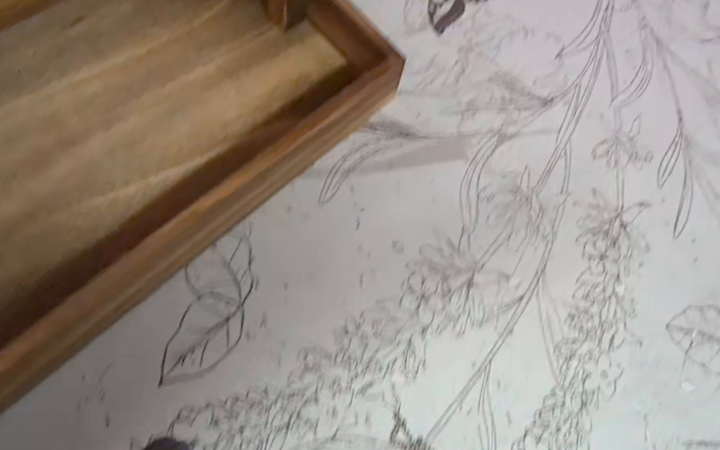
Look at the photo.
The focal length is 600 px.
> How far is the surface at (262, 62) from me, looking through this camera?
Close to 32.9 cm.
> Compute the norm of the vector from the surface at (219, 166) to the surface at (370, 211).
That's roughly 7.4 cm.
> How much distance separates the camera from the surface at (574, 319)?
It's roughly 30.1 cm from the lens.
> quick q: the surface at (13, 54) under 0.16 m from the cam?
No
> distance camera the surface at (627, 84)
It's roughly 35.0 cm from the lens.
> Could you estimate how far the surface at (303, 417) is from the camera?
Estimated at 28.1 cm.
